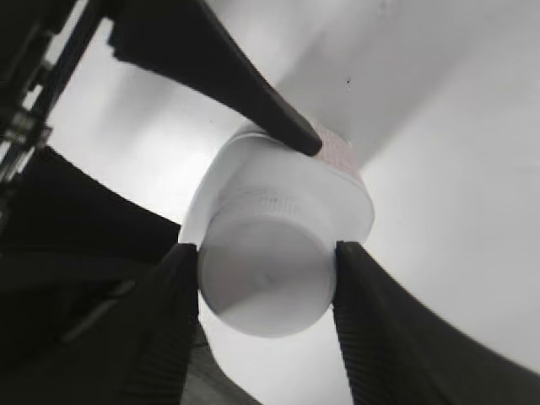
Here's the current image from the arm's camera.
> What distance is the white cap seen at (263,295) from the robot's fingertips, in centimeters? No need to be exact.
The white cap seen at (263,295) lies roughly 1 centimeter from the fingertips.
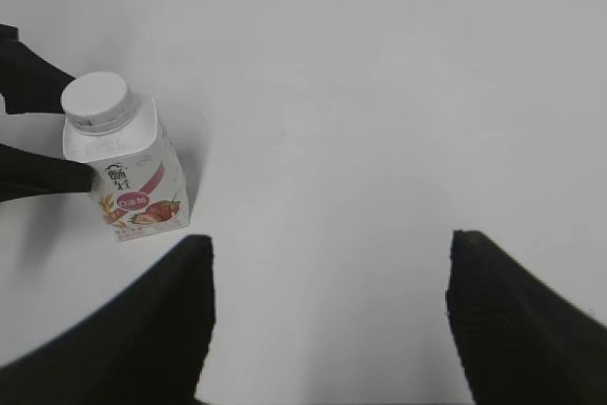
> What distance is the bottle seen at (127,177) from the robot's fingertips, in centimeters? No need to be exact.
The bottle seen at (127,177) lies roughly 24 centimeters from the fingertips.
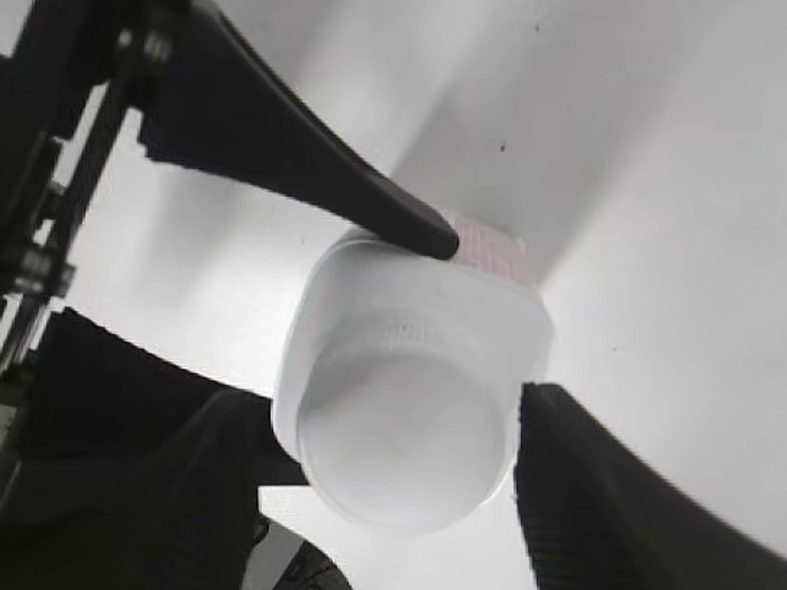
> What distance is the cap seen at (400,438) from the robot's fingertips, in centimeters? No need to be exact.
The cap seen at (400,438) lies roughly 1 centimeter from the fingertips.
